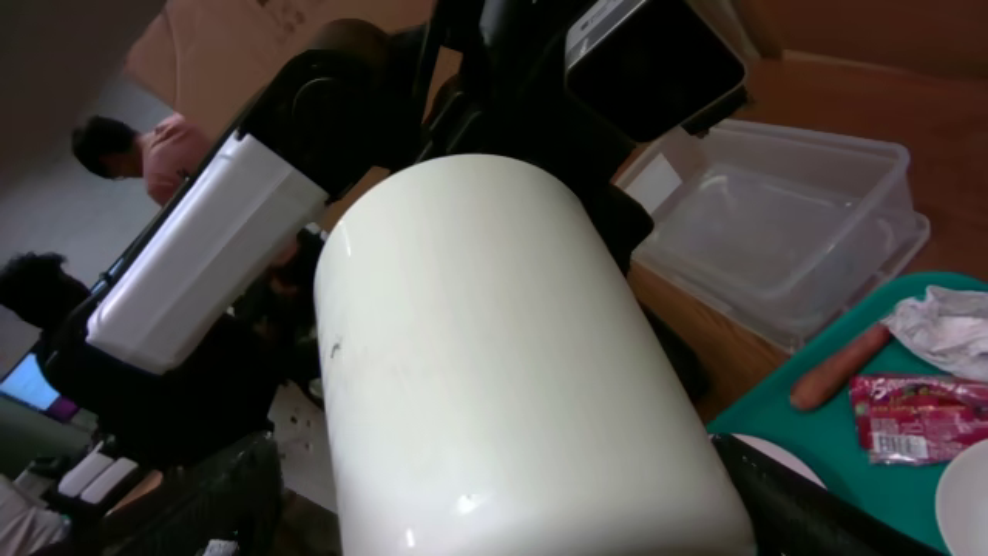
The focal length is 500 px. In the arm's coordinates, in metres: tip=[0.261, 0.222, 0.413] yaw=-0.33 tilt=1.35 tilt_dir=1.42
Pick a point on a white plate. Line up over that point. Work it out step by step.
White plate: at (962, 487)
Going straight down, the gripper lands at: (488, 459)
Error right in the image ≈ 0.105 m
Error up in the image ≈ 0.110 m (measured in the arm's xy plane; from this camera angle, the point appears below the landing spot)
Image right, in the arm's axes = (cos(yaw), sin(yaw)) = (cos(-0.33), sin(-0.33)) = (0.946, -0.324)
Image up, in the arm's axes = (-sin(yaw), cos(yaw)) = (0.324, 0.946)
Move = error right · image right + error up · image up = 0.105 · (0.946, -0.324) + 0.110 · (0.324, 0.946) = (0.135, 0.070) m
Goal = tip + move = (0.261, 0.222) + (0.135, 0.070) = (0.396, 0.292) m
Distance to move = √(0.135² + 0.070²) = 0.152 m
Lined up already (within 0.02 m)? 0.152 ≥ 0.02, so no
